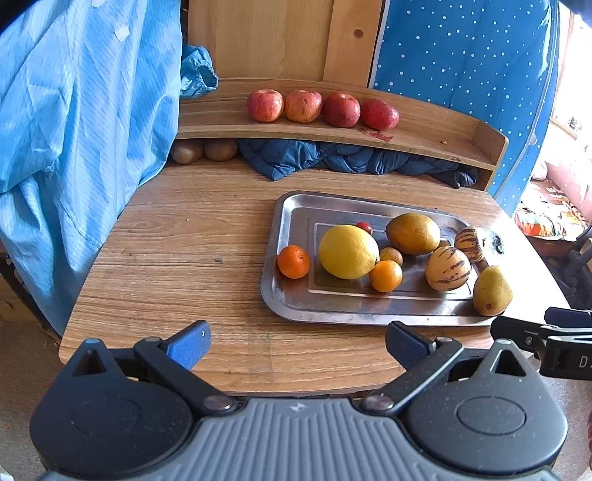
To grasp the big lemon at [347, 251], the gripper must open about 61 mm.
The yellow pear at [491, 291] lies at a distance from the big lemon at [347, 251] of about 170 mm.
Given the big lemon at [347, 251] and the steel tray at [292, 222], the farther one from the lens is the steel tray.
